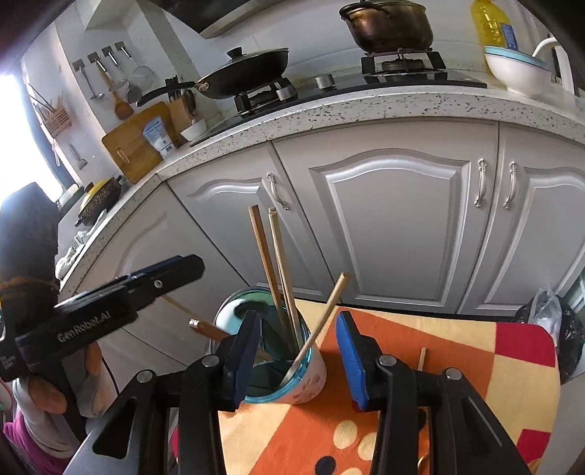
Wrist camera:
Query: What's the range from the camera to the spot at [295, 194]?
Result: 53 centimeters
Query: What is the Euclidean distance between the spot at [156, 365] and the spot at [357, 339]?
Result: 83 centimeters
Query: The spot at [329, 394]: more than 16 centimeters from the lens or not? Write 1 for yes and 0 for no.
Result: 1
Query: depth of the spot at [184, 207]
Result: 75 centimeters
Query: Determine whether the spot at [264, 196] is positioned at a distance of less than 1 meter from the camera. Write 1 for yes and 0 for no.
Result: 1
